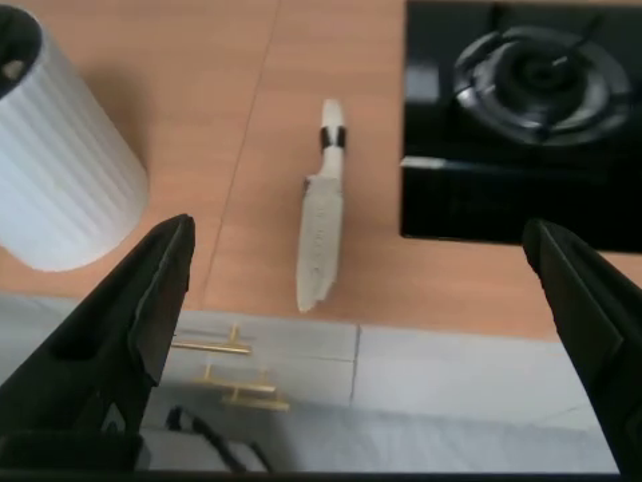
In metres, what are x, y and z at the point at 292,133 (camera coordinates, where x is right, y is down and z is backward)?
(-0.034, -0.128, -0.515)

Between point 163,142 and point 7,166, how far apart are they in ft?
0.660

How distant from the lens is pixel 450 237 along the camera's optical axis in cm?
45.3

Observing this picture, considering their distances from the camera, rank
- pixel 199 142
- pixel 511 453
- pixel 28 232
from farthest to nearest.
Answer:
pixel 511 453, pixel 199 142, pixel 28 232

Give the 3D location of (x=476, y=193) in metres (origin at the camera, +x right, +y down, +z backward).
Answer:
(0.171, -0.052, -0.474)

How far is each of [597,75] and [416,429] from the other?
0.903 metres

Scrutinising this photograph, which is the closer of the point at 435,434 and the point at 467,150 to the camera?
the point at 467,150

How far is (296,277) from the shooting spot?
44.0cm

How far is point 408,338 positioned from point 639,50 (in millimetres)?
483

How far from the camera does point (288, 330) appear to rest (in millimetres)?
471

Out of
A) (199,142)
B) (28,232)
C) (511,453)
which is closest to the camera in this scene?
(28,232)

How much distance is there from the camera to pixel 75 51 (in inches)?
23.22

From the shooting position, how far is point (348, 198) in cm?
47.4

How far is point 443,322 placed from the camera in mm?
424

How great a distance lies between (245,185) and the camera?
0.488 m

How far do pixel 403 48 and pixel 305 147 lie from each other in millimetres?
200

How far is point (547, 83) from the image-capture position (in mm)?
527

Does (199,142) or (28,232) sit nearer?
(28,232)

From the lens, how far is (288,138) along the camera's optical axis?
0.513m

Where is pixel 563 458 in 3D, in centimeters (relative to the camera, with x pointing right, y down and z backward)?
(60.3, 54.0, -105.9)

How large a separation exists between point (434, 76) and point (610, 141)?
8.65 inches

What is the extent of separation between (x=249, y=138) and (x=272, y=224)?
0.119m
